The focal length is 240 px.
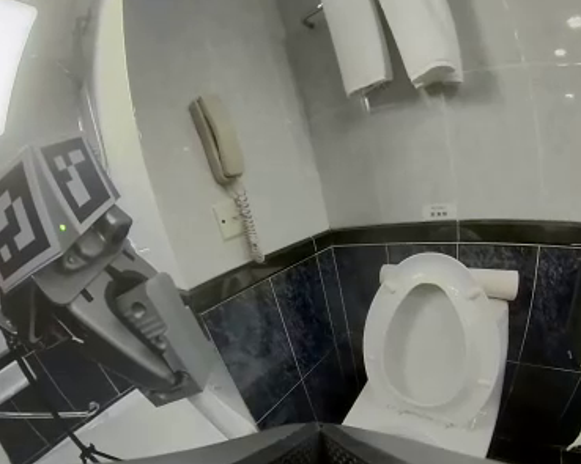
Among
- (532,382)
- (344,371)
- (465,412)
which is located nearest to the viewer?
(465,412)

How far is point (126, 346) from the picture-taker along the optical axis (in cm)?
14.2

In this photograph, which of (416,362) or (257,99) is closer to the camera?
(416,362)

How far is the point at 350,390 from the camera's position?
0.952 metres

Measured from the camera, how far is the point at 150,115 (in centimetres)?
50.7

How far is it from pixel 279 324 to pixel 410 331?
0.391 m

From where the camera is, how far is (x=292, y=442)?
0.221 ft

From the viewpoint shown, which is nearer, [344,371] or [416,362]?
[416,362]

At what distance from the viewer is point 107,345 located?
135mm

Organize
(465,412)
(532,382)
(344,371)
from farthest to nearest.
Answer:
(344,371) > (532,382) > (465,412)

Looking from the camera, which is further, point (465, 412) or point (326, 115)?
point (326, 115)

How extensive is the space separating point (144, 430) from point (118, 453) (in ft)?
0.499

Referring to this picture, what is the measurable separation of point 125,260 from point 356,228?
746 millimetres

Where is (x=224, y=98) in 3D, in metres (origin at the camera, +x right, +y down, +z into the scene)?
(-0.180, -0.368, 0.646)

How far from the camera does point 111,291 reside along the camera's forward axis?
0.527 feet

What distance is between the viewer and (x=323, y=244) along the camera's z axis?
2.913ft

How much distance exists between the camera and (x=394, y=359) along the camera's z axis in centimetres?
53.1

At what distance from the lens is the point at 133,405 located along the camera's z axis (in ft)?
2.788

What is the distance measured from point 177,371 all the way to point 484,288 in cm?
70.8

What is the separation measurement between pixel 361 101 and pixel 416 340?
28.48 inches

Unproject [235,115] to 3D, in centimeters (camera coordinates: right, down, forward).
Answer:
(-15.3, -32.5, 66.9)

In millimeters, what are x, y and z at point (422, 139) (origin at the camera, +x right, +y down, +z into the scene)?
(357, -279, 625)

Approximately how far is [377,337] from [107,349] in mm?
583
